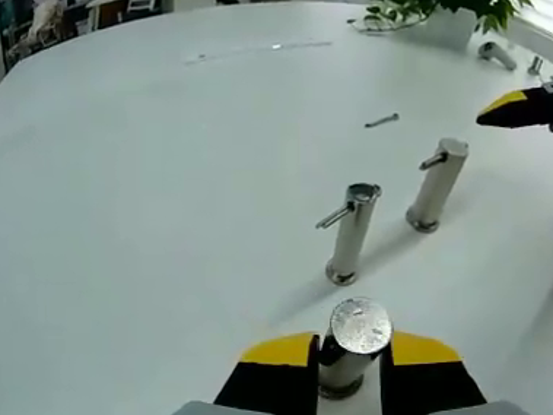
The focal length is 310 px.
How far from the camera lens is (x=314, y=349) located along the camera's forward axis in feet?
0.309

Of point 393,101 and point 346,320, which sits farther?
point 393,101

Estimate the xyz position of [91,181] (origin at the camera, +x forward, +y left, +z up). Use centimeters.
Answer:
(22.8, 16.0, 2.0)

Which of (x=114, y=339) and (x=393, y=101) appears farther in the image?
(x=393, y=101)

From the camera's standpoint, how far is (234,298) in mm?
162

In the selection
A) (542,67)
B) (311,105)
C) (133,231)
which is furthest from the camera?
(542,67)

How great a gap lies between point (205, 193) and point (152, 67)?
12.60 inches

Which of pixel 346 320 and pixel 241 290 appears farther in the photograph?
pixel 241 290

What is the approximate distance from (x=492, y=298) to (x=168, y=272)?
19.9 cm

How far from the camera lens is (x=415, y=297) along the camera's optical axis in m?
0.159

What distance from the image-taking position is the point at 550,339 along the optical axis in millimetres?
124

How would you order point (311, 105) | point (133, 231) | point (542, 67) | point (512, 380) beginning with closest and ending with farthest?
point (512, 380) → point (133, 231) → point (311, 105) → point (542, 67)

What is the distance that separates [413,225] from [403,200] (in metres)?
0.026

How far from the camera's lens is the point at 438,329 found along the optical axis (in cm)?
14.3

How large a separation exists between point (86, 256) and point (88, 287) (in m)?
0.024

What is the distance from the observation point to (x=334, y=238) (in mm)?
191

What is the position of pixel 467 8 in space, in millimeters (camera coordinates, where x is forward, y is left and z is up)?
(542, -450, 509)

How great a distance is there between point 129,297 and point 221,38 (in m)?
0.531

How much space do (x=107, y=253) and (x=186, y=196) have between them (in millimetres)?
71

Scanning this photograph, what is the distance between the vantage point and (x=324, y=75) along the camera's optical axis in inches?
15.58

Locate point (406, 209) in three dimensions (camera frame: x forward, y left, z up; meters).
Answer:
(0.210, -0.094, -0.002)

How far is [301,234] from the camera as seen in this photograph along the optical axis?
194mm

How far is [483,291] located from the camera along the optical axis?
6.18 inches
